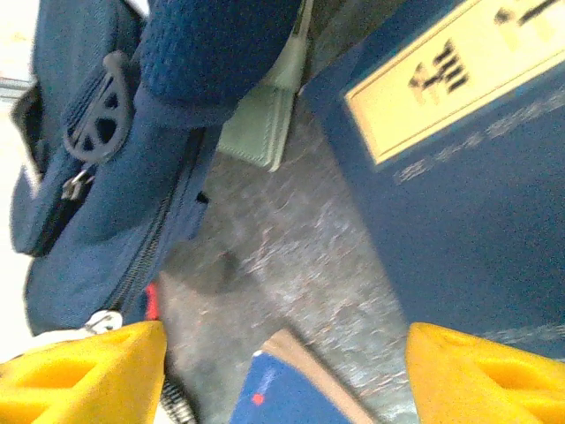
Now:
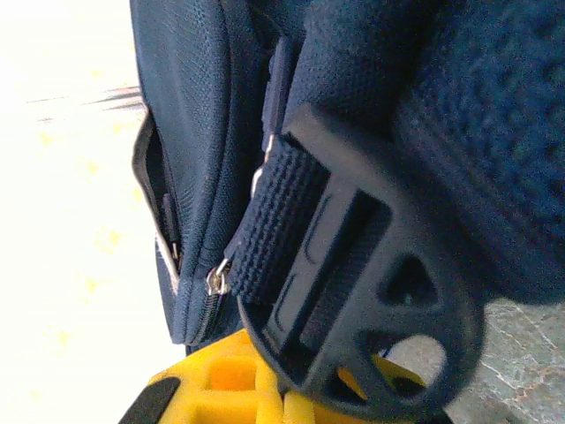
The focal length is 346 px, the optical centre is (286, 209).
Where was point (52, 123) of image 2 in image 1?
out of view
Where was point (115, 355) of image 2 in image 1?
out of view
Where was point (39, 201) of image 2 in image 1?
out of view
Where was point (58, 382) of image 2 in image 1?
out of view
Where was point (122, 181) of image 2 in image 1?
out of view
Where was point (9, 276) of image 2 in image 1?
out of view
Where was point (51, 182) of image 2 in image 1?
out of view
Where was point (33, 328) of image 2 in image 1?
out of view
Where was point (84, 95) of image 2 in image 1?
out of view
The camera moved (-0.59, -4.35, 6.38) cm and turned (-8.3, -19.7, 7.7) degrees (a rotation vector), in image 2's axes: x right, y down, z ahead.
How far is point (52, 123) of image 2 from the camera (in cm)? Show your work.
Match in image 1: out of view, so can't triangulate
Depth ≈ 64.5 cm
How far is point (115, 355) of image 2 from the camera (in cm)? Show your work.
Match in image 1: out of view, so can't triangulate
Depth ≈ 61.6 cm
